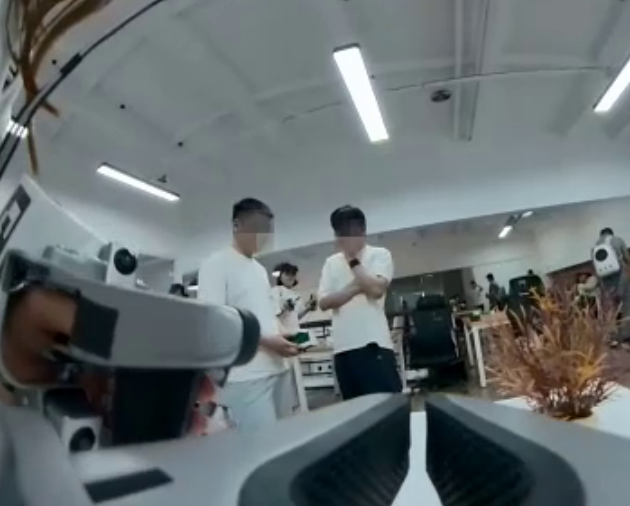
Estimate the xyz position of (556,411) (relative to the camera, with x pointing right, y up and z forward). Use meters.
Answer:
(0.288, -0.209, 0.222)

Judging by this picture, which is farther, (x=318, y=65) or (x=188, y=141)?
(x=188, y=141)

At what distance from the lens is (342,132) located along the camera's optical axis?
3.962 m

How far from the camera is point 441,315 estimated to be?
128.41 inches

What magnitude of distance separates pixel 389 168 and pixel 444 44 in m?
1.919

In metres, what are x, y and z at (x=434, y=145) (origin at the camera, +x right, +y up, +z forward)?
(1.695, 1.650, 3.652)

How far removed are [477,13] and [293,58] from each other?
193.0 centimetres

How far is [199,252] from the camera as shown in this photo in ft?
16.781

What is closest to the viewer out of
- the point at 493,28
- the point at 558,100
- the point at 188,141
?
the point at 493,28

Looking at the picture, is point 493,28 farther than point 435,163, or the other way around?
point 435,163

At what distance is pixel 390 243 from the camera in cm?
506.8

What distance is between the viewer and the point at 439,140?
11.906 feet

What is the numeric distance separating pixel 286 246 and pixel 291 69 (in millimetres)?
2484

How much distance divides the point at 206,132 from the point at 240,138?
1.673 feet

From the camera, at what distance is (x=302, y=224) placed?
14.259 ft

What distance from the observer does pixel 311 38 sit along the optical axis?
2.457 metres

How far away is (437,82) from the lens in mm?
2090

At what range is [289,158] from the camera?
457.5 cm

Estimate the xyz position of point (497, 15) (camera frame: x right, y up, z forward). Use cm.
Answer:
(140.2, 217.2, 158.7)

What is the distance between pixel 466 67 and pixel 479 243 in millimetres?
3246

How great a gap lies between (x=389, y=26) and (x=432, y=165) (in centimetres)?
203.8

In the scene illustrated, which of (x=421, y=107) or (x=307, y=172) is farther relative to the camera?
(x=307, y=172)

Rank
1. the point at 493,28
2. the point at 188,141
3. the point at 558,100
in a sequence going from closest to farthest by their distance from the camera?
the point at 493,28 < the point at 558,100 < the point at 188,141
